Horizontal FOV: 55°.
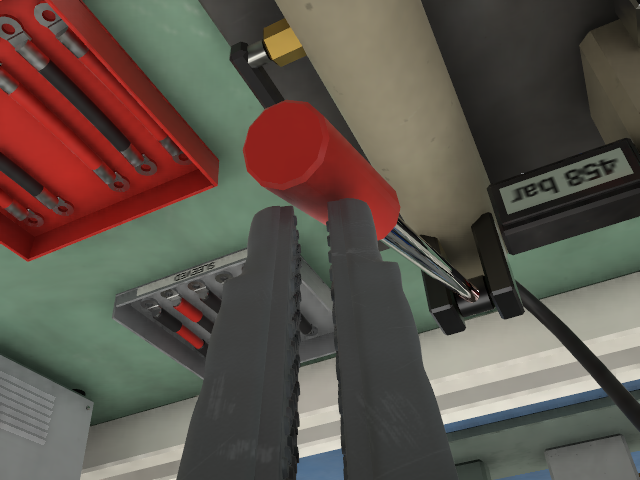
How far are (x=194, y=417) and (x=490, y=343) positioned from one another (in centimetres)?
64.6

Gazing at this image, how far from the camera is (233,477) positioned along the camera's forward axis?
81 millimetres

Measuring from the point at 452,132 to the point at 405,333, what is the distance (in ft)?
1.01

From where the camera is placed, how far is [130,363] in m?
0.77

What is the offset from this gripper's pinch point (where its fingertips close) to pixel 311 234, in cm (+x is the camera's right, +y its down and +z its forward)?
(-0.6, -0.3, 42.1)

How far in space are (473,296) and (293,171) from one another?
289mm

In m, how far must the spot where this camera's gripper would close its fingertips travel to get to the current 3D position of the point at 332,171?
0.02

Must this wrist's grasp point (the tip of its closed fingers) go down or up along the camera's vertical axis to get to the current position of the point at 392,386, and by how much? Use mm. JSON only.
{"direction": "down", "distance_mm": 25}

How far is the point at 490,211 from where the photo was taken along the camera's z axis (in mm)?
463

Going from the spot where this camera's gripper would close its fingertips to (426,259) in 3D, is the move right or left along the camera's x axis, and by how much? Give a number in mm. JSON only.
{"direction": "right", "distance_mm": 51}

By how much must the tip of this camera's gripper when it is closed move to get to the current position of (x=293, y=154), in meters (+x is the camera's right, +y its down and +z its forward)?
(-0.005, -0.018, -0.017)

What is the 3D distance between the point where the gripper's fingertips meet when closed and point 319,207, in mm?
7

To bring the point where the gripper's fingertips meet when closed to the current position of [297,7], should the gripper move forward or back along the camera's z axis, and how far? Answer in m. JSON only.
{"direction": "forward", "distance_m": 0.146}

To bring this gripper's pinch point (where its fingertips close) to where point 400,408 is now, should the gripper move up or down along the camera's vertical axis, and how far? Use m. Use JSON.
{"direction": "down", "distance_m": 0.027}

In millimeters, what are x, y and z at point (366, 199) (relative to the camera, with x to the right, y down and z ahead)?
(14, -12, 180)

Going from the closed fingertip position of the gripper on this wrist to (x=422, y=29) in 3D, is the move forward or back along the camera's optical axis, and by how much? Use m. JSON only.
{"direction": "forward", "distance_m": 0.174}

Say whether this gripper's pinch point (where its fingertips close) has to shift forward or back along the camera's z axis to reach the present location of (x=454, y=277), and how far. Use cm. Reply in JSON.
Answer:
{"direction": "forward", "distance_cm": 17.4}

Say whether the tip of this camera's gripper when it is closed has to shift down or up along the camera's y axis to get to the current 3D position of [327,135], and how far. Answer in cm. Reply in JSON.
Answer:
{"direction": "up", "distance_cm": 2.3}

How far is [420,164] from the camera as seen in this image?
1.306 feet

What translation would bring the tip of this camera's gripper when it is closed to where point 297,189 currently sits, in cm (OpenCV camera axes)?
(-0.4, -1.0, -1.5)
